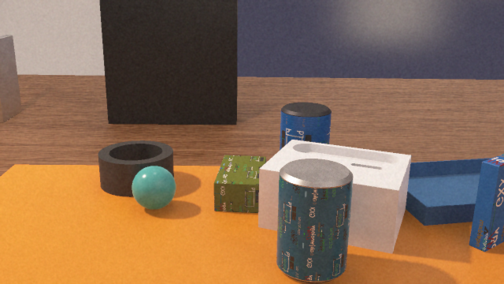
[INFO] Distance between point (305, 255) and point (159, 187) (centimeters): 22.8 cm
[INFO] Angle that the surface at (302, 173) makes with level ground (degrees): 0 degrees
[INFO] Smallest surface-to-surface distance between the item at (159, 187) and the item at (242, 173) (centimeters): 5.1 cm
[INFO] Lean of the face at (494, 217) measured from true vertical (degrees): 1 degree
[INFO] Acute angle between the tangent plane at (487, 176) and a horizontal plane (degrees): 90 degrees
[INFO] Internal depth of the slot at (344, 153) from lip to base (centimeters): 1.2 cm
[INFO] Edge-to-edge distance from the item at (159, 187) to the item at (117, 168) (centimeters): 1.4 cm
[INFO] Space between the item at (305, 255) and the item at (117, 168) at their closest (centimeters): 23.4 cm
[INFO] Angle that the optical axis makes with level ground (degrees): 18 degrees
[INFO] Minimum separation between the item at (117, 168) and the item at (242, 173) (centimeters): 7.3 cm
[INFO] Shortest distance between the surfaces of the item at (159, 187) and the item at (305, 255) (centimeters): 17.2 cm
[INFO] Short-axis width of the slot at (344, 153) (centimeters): 4.1 cm
